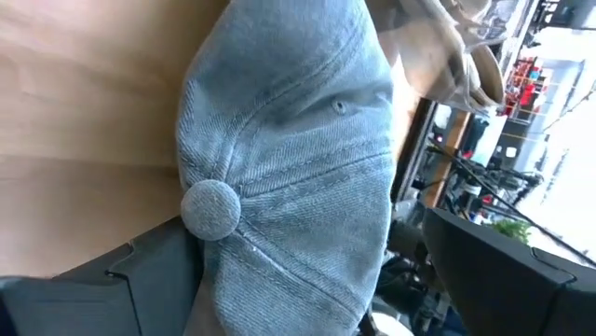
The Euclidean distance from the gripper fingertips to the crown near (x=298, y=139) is 3.3 cm.
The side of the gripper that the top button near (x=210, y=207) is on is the left.
